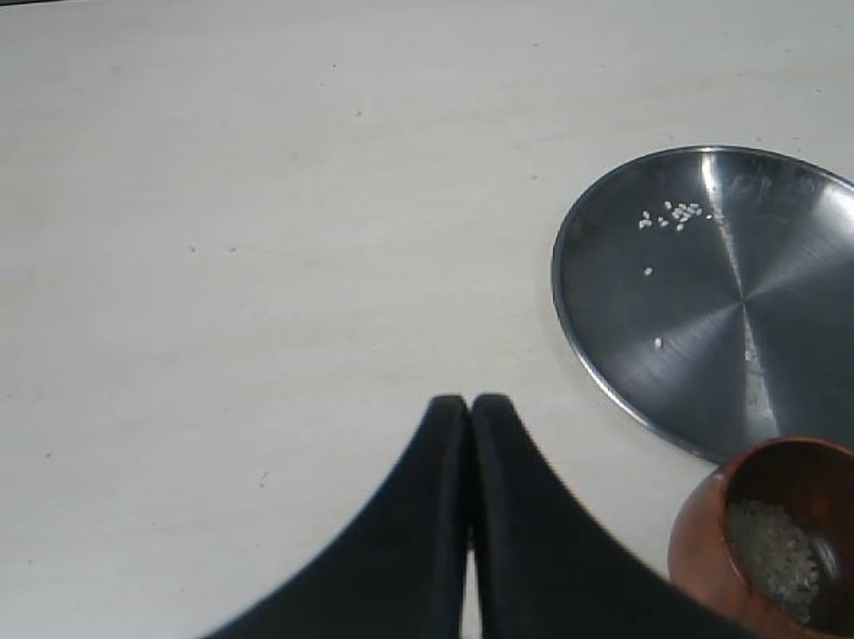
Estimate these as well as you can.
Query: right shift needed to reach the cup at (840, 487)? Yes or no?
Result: yes
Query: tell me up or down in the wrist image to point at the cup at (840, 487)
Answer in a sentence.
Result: Seen from the hand camera, aiming at the cup at (840, 487) calls for a shift down.
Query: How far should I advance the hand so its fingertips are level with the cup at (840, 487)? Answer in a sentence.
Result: The approach-axis offset between the TCP and the cup at (840, 487) is 113 mm.
